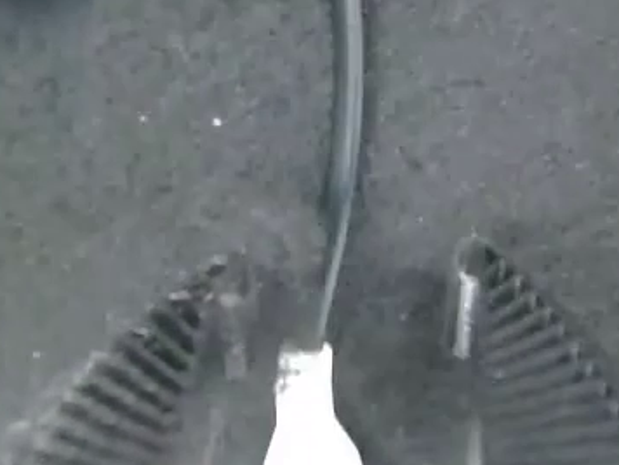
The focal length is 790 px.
Depth ordering question: the spot at pixel (59, 47) in front of the spot at pixel (84, 352) relative to the camera? Answer yes or no.
yes
distance the spot at pixel (338, 164) and the spot at pixel (106, 140)
(in centimetres) Digits only.
4
The spot at pixel (303, 9): less than 21cm from camera? Answer yes or no.
yes
Quick one: depth of the spot at pixel (609, 183) (centimetres)? Digits only.
14
